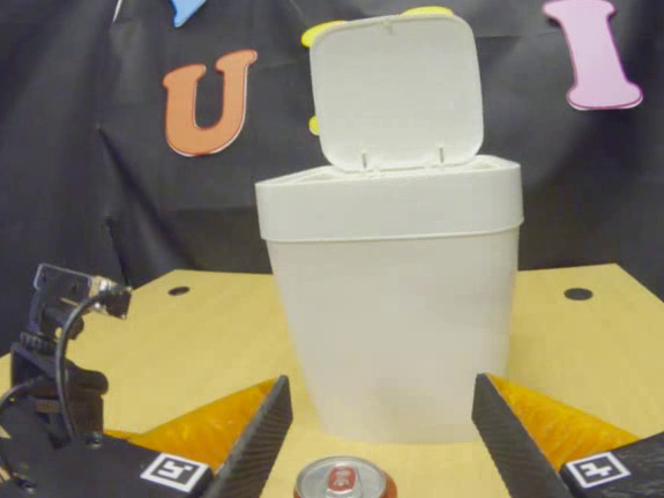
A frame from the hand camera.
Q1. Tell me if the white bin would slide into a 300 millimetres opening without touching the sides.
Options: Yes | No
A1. Yes

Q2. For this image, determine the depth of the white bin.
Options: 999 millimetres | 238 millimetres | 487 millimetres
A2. 238 millimetres

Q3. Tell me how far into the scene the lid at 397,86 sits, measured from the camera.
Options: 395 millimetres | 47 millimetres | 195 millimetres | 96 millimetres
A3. 395 millimetres

